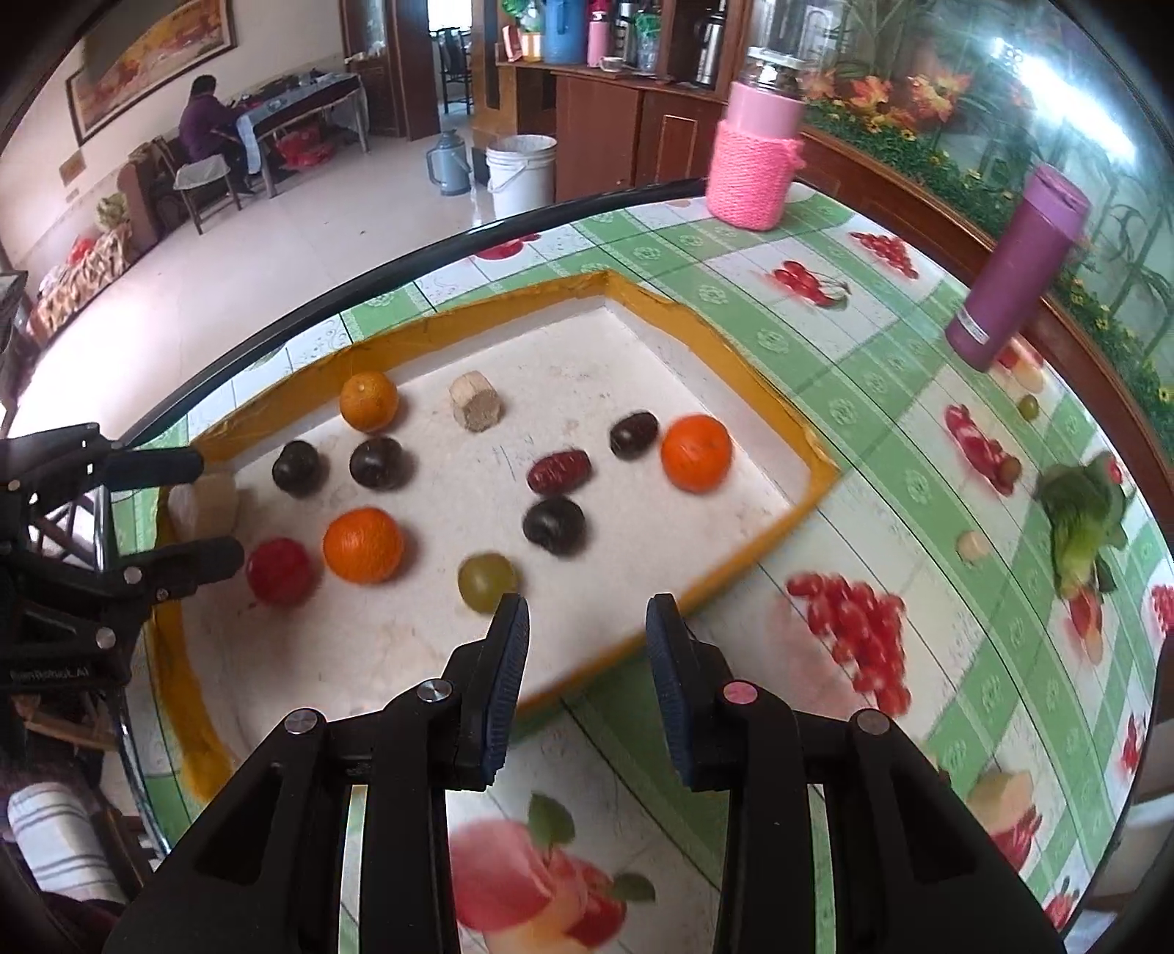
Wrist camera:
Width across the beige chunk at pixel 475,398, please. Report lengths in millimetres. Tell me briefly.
The beige chunk at pixel 475,398 is approximately 23mm in width.
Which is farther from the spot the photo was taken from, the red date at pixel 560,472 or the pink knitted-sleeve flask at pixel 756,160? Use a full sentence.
Of the red date at pixel 560,472 and the pink knitted-sleeve flask at pixel 756,160, the one with the larger depth is the pink knitted-sleeve flask.
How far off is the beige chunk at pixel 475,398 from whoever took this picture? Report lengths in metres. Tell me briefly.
The beige chunk at pixel 475,398 sits 0.210m from the camera.
